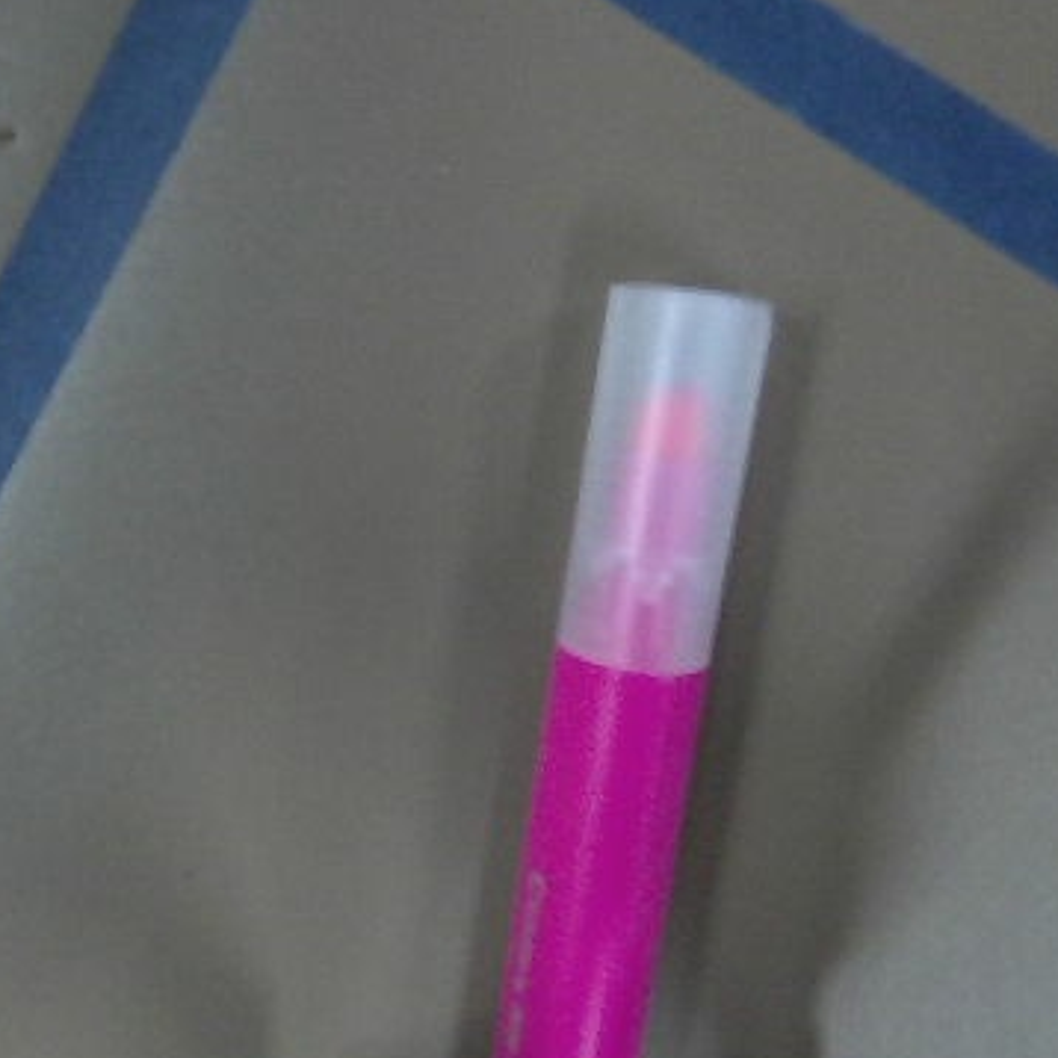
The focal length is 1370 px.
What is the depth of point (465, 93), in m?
0.134
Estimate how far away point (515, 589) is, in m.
0.144
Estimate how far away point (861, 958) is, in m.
0.150
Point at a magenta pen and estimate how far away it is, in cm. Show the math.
Position in the image: (684, 353)
Edge pixels: (529, 830), (675, 854)
Size in pixels = sqrt((675 - 529)^2 + (854 - 830)^2) = 148 px
True size: about 1.5 cm
Distance = focal length * true size / size in pixels = 1370 * 1.5 / 148 = 13.9 cm
